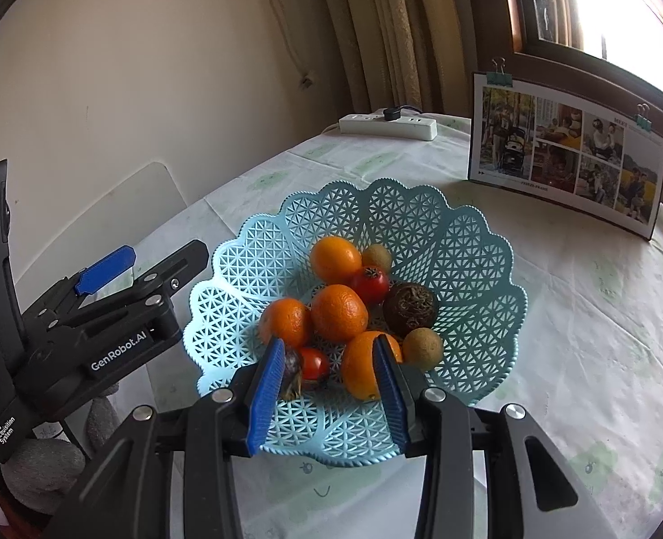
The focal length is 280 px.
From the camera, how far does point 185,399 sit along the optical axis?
18.0 cm

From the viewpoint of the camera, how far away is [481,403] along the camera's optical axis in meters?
0.139

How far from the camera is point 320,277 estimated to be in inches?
8.57

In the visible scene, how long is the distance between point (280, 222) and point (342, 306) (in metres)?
0.107

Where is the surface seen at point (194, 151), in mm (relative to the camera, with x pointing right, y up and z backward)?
(-360, 310, -613)

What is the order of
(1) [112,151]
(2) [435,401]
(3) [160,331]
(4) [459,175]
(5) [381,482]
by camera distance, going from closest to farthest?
1. (2) [435,401]
2. (3) [160,331]
3. (5) [381,482]
4. (4) [459,175]
5. (1) [112,151]

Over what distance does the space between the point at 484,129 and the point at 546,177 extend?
0.096 metres

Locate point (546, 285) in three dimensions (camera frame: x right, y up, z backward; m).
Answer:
(0.183, -0.013, -0.182)

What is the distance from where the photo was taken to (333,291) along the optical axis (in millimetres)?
174

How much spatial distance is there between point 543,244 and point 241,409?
283mm

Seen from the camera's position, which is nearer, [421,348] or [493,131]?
[421,348]

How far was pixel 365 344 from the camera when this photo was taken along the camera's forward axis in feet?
0.493

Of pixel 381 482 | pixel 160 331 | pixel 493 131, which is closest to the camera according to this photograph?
pixel 160 331

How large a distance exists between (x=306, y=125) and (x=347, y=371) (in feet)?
2.633

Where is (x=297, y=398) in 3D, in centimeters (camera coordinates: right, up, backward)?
(-2.1, -8.0, -15.7)

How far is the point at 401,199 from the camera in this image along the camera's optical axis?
0.223 metres

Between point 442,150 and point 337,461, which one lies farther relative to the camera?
point 442,150

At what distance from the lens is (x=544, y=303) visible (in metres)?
0.172

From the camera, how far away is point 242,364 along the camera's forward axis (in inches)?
6.66

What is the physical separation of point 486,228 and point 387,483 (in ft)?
0.571

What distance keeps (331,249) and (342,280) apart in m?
0.025

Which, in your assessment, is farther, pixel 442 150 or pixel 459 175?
pixel 442 150

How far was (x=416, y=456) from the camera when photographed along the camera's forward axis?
64mm
